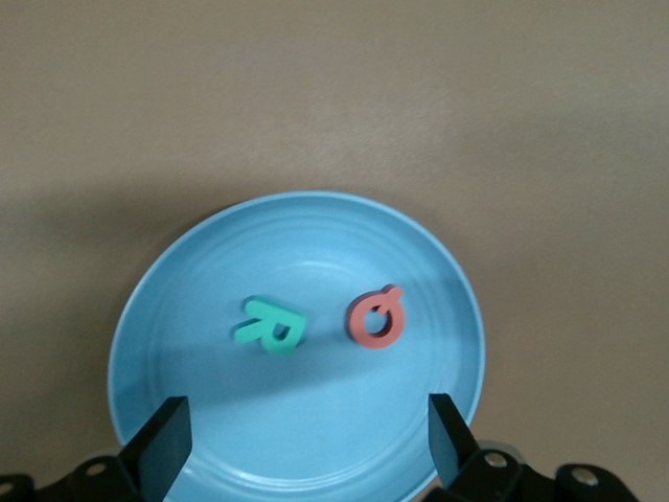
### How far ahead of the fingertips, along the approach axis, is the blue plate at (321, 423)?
0.070 metres.

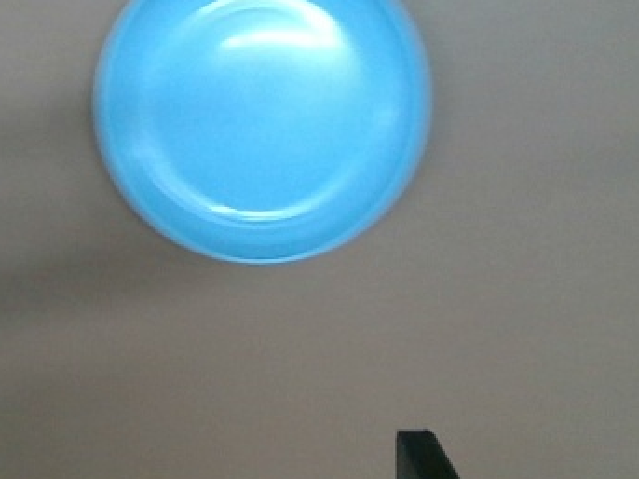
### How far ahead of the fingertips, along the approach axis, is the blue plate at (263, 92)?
0.300 metres.

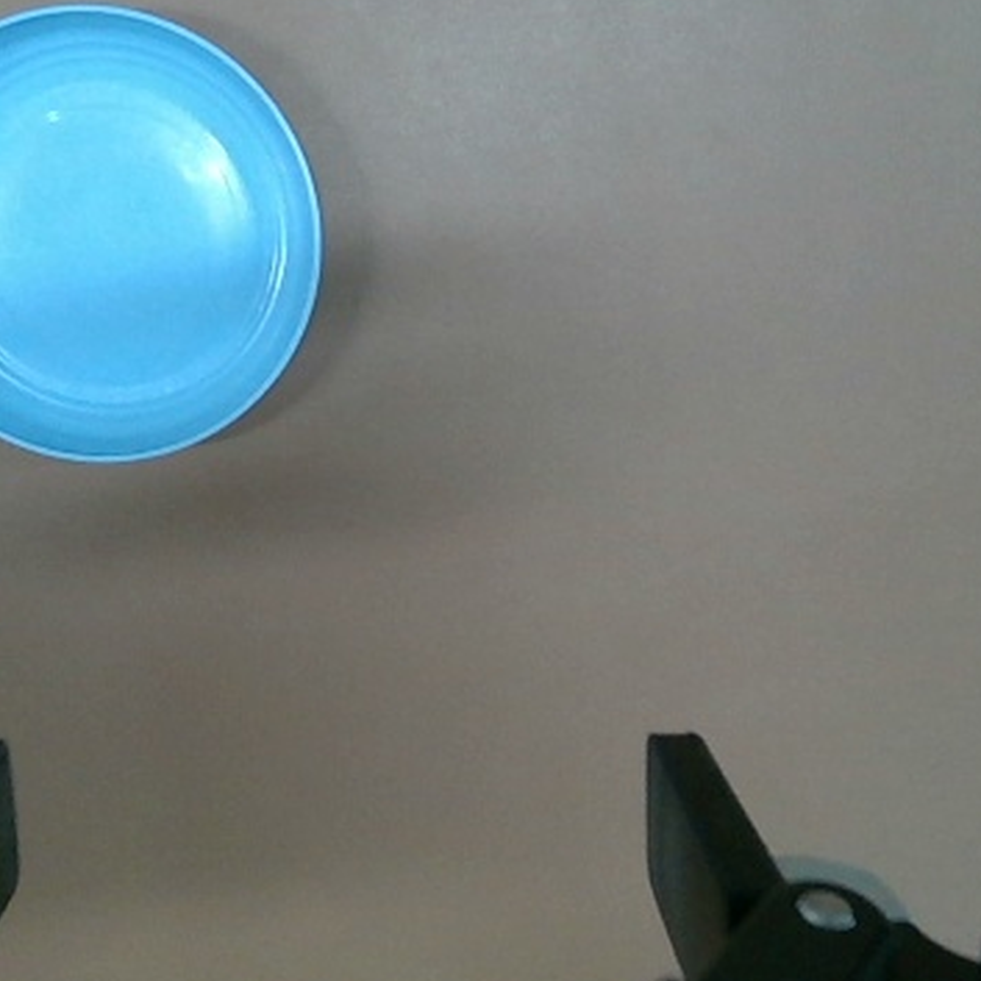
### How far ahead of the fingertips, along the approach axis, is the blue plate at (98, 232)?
0.331 metres.

